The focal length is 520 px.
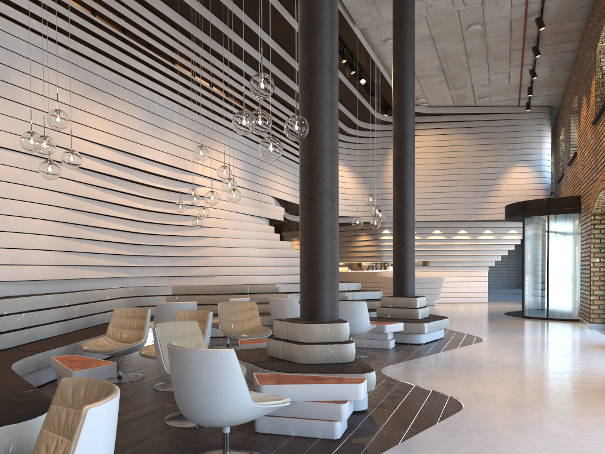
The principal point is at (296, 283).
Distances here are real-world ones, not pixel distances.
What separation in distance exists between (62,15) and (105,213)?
2.50 m

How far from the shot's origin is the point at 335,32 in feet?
15.8

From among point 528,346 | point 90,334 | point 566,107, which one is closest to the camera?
point 90,334

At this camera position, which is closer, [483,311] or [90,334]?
[90,334]

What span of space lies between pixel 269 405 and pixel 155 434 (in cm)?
122

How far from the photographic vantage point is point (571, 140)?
13455 mm

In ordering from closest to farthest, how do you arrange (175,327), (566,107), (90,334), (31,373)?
(175,327), (31,373), (90,334), (566,107)

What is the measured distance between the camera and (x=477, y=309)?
594 inches

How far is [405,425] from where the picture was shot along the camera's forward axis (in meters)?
3.99

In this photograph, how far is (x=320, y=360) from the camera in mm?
4582

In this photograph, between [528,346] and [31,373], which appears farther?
[528,346]

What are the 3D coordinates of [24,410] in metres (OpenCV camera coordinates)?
(-1.25, 0.58, 2.40)

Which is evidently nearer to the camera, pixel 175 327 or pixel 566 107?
pixel 175 327

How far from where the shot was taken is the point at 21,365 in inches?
192

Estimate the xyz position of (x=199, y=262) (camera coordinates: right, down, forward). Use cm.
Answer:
(-179, -39, 959)

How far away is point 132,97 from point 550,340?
7562mm

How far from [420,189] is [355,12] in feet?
25.0

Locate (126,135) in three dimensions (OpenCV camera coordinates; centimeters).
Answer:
(-242, -211, 743)

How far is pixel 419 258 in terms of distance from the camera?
17.6 metres

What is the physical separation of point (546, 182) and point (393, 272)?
964 centimetres

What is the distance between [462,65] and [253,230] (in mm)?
6778

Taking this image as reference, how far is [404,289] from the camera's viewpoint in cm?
890

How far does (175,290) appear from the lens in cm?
949
